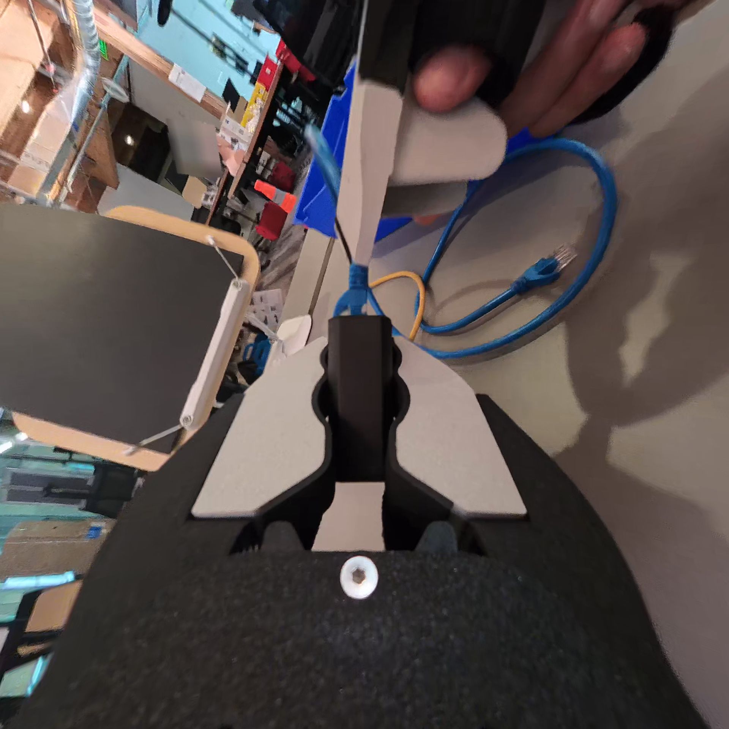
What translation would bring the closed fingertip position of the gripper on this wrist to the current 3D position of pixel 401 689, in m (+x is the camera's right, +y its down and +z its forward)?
(0.006, 0.051, -0.105)

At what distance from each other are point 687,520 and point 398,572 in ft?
0.48

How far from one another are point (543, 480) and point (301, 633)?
0.06 meters

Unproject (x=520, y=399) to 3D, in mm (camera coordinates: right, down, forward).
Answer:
(98, 22, 193)

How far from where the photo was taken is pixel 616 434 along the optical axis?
150mm

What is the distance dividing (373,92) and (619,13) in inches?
4.21

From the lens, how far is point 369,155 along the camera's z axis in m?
0.10

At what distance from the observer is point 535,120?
13.8cm

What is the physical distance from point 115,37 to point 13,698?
652.0 cm

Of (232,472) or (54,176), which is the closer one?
(232,472)

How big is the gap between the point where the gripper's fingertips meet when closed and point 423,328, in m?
0.14

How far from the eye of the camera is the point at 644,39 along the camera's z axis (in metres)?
0.11

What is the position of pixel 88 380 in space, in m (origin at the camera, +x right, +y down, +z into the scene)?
(-0.357, 0.021, 0.396)

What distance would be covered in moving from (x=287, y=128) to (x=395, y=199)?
563.1 cm

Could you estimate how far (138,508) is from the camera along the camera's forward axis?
0.06 metres

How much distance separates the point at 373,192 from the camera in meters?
0.11

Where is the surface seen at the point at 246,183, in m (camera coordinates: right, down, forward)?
(-1.056, -1.629, 2.748)

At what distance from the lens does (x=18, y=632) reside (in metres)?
1.71

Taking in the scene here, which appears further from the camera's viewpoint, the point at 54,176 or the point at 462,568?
the point at 54,176

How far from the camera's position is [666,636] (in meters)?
0.12

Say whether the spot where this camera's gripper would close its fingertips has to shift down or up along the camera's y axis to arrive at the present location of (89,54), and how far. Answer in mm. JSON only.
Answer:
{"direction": "up", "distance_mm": 3970}

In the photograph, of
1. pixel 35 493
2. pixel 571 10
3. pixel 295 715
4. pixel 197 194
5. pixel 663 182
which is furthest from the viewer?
pixel 197 194

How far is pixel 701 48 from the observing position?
17.2 cm

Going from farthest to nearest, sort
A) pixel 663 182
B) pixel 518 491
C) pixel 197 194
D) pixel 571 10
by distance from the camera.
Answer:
pixel 197 194 > pixel 663 182 > pixel 571 10 > pixel 518 491

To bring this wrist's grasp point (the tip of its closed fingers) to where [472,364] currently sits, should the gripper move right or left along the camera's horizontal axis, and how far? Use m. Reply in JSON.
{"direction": "right", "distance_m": 0.083}

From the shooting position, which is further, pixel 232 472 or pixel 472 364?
pixel 472 364

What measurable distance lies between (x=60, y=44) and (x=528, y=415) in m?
7.31
